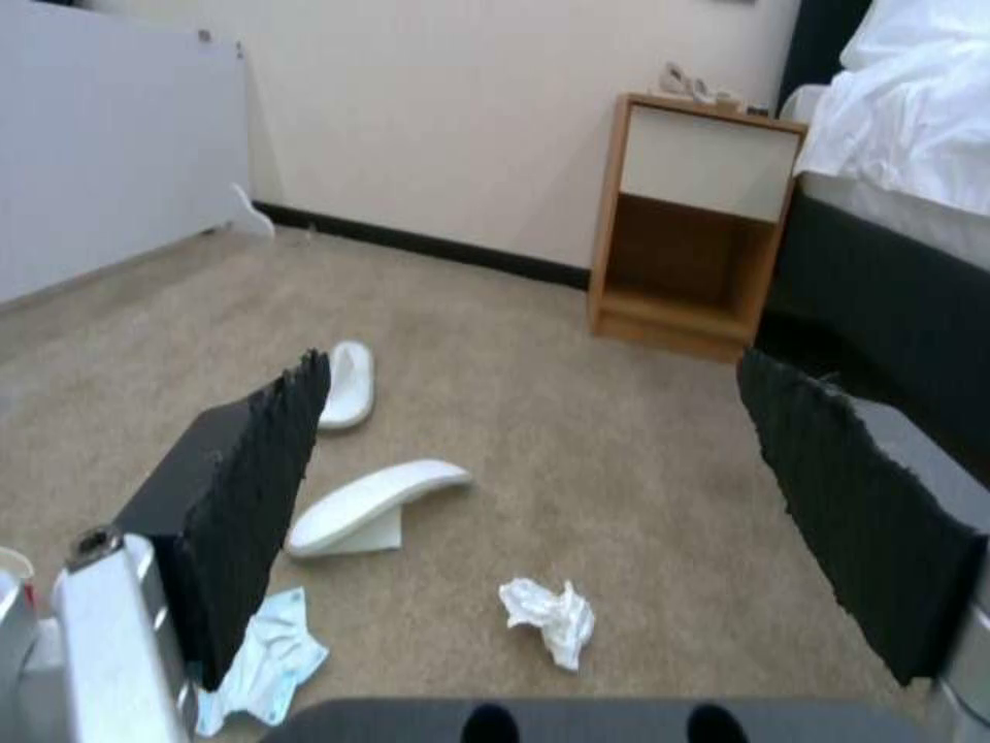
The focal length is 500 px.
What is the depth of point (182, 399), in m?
0.822
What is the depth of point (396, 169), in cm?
157.2
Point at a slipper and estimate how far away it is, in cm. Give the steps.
Pixel: (372, 502)
Edge pixels: (289, 554), (467, 472)
Size in pixels = √((467 − 289)² + (554 − 472)²) = 196 px
Real size ≈ 24.7 cm
Distance from the camera = focal length × real size ÷ size in pixels = 500 × 24.7 ÷ 196 = 63.0 cm
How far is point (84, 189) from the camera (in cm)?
107.1
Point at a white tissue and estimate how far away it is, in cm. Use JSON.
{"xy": [549, 617], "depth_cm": 54.9}
